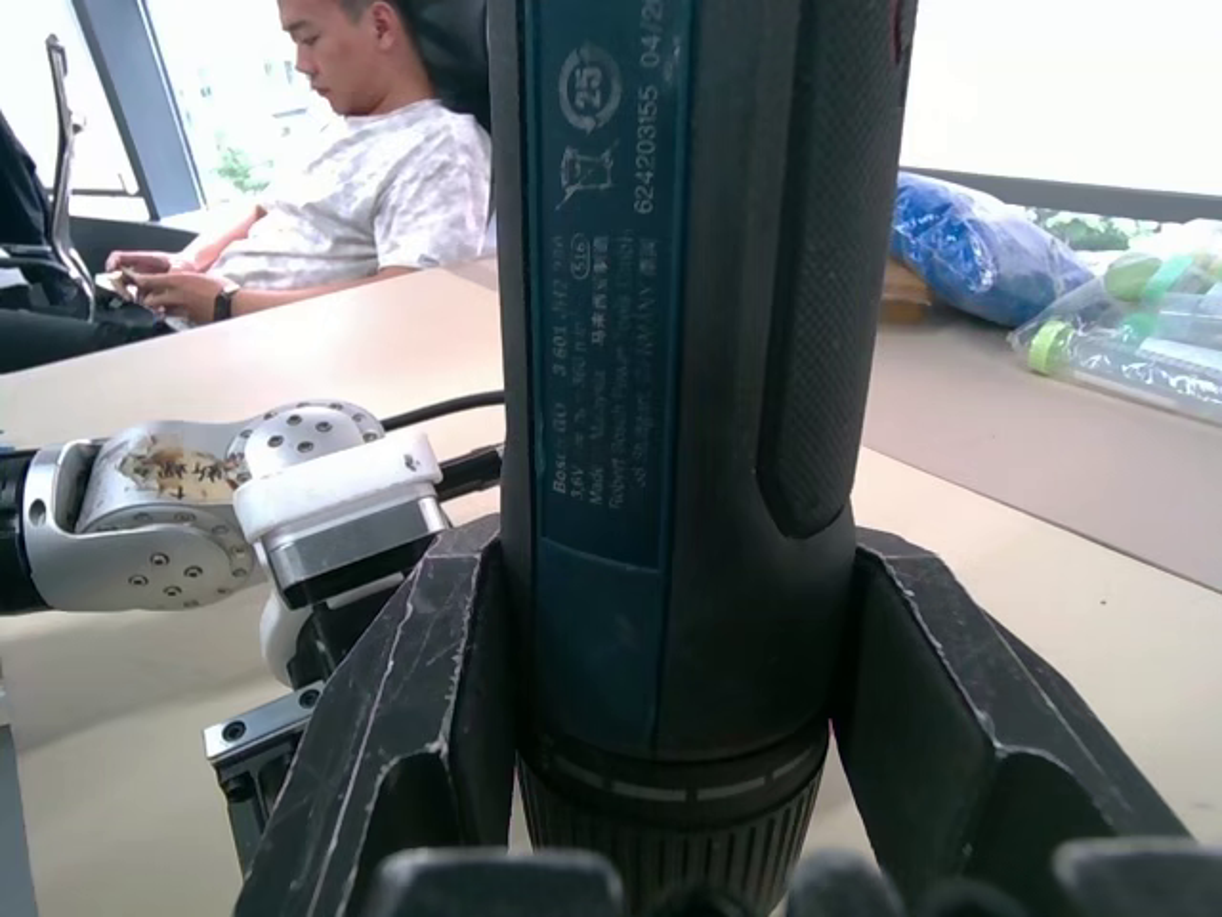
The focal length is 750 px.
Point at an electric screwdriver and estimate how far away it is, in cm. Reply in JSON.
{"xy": [694, 209], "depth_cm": 5.8}
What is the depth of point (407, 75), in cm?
113.1
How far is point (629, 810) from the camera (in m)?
0.076
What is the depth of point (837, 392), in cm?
6.4
